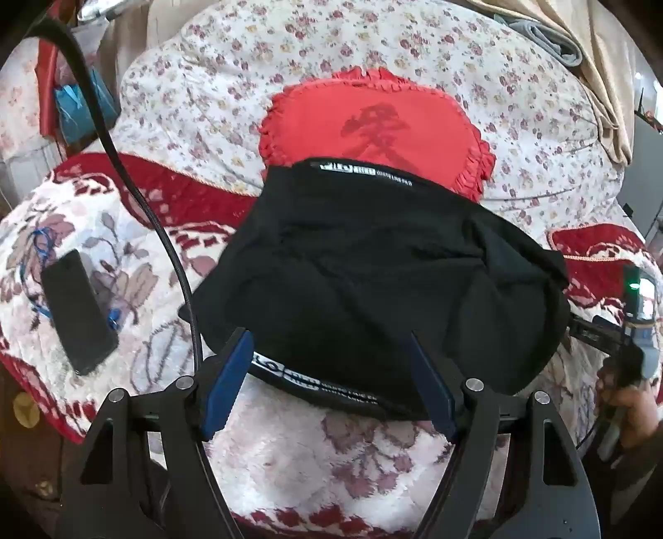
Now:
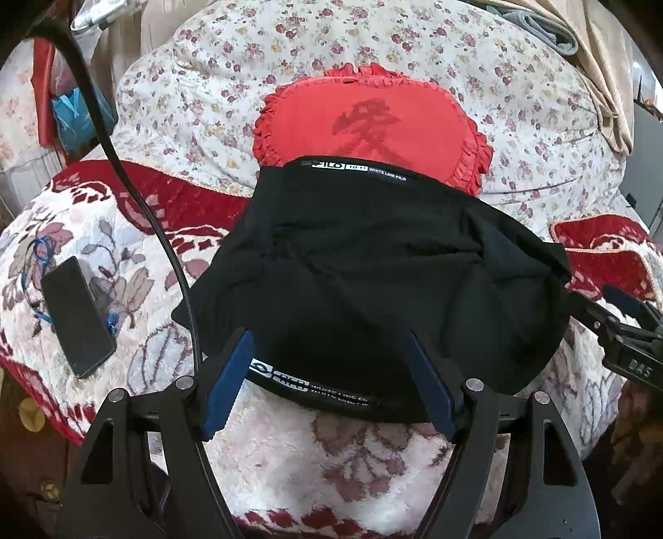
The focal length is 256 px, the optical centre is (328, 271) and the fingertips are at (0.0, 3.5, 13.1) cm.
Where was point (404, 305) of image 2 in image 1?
[410, 307]
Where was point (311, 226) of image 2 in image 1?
[320, 227]
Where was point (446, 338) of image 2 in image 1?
[450, 340]
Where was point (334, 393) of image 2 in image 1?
[344, 391]
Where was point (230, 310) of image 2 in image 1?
[238, 308]
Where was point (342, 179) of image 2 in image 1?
[350, 182]
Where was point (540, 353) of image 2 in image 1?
[538, 356]
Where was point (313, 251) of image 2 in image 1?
[322, 251]
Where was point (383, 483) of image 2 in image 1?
[391, 479]
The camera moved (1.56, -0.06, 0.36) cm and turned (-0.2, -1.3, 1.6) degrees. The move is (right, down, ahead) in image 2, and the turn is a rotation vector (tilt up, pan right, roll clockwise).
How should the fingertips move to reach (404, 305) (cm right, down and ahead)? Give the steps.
Same point in image 1: (410, 307)
Lens distortion: too large to triangulate
Depth ~ 23.9 cm
Right of the camera ~ 7.4 cm
Down from the camera ~ 3.3 cm
From the fingertips = (right, down, depth) - fingertips = (7.4, 3.3, 23.9) - (0.0, 3.5, 13.1) = (7.4, -0.2, 10.8) cm
Between the fingers? no
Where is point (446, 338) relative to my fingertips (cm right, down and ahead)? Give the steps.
Same point in image 1: (450, 340)
Lens distortion: too large to triangulate
Depth ~ 21.7 cm
Right of the camera ~ 11.1 cm
Down from the camera ~ 6.3 cm
From the fingertips = (right, down, depth) - fingertips = (11.1, 6.3, 21.7) - (0.0, 3.5, 13.1) = (11.1, 2.8, 8.6) cm
Between the fingers? no
